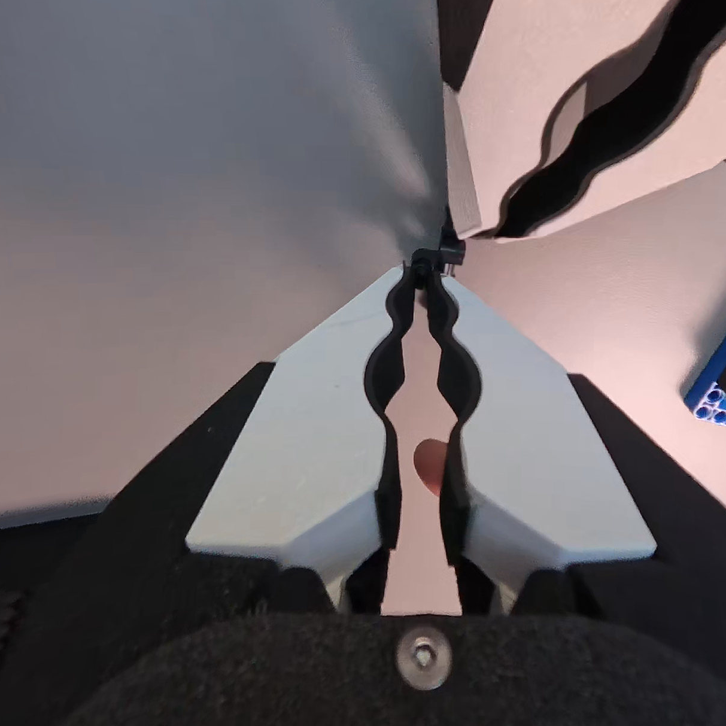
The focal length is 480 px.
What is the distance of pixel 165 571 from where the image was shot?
68 millimetres

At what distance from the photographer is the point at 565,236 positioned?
0.491 ft

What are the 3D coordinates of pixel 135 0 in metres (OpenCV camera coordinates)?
(-0.059, -0.098, 0.130)

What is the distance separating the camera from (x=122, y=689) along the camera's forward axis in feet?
0.179

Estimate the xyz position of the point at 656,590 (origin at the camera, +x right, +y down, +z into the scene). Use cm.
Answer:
(3.7, 2.7, 5.7)

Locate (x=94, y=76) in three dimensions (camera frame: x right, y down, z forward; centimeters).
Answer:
(-7.5, -8.3, 14.2)

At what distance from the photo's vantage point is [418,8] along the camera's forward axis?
121 mm

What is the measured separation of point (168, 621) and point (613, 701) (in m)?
0.049

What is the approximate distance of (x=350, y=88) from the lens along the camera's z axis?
134 millimetres

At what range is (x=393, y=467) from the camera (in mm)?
77

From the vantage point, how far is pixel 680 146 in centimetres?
8.6

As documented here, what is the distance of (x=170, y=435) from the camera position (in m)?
0.215

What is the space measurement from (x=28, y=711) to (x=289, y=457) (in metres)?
0.038

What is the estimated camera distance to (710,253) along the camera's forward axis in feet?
0.481
